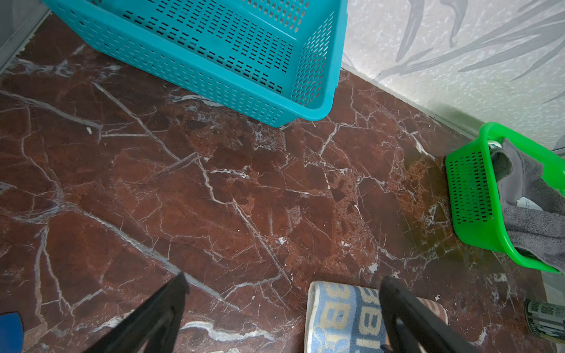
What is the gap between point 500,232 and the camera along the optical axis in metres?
0.337

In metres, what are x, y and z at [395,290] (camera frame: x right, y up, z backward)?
(0.047, -0.044, -0.081)

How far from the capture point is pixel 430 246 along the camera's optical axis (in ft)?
1.317

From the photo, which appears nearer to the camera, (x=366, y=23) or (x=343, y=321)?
(x=343, y=321)

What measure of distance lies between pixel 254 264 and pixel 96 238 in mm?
185

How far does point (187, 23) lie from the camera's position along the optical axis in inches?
12.63

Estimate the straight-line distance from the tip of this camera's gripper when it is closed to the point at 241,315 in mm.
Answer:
205

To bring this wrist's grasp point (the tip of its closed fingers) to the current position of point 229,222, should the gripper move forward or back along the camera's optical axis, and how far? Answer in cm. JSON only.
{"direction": "forward", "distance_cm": 18.1}

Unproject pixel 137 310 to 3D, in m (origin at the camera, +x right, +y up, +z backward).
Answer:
(-0.053, -0.046, -0.072)

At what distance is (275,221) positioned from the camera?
300 millimetres

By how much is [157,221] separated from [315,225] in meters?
0.222

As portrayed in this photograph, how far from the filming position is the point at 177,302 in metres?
0.089

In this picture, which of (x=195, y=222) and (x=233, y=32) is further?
(x=233, y=32)

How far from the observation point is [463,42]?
0.389 meters

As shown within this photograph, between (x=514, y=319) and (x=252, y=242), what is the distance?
0.618 meters

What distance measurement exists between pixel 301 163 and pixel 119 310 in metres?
0.290

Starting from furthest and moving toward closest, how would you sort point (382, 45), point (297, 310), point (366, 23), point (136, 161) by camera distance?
point (382, 45) → point (366, 23) → point (297, 310) → point (136, 161)

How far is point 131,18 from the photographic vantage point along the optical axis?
0.953 feet

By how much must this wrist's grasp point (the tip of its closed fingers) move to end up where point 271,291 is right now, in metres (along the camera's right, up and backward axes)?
(-0.013, -0.099, -0.181)

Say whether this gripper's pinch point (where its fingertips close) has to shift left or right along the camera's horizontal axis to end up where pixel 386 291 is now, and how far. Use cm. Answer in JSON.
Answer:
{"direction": "right", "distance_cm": 4.7}

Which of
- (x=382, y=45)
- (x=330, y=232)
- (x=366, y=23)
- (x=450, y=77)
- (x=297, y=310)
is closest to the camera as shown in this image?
(x=297, y=310)

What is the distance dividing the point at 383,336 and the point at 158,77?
0.494 metres

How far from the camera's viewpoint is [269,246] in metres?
0.288

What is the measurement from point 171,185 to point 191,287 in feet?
0.402

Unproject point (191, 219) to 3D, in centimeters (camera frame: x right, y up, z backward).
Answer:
(-11.8, -5.4, -26.0)

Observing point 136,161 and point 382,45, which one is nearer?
point 136,161

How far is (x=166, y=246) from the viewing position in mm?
243
